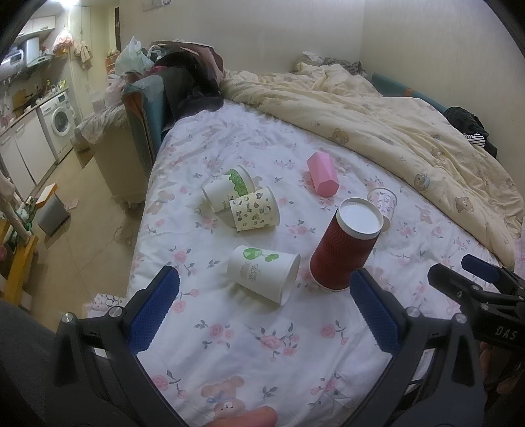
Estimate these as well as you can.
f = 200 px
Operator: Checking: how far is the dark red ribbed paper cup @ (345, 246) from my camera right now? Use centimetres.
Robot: 22.4 cm
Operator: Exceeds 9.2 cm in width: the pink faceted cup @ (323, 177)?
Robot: No
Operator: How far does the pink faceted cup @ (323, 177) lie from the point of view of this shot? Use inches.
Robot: 16.4 in
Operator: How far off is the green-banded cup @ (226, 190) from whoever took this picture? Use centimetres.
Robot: 34.9 cm
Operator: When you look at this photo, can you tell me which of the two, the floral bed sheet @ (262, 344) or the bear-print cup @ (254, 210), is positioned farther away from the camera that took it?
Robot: The bear-print cup
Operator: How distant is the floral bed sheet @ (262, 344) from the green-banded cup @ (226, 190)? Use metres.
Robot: 0.252 m
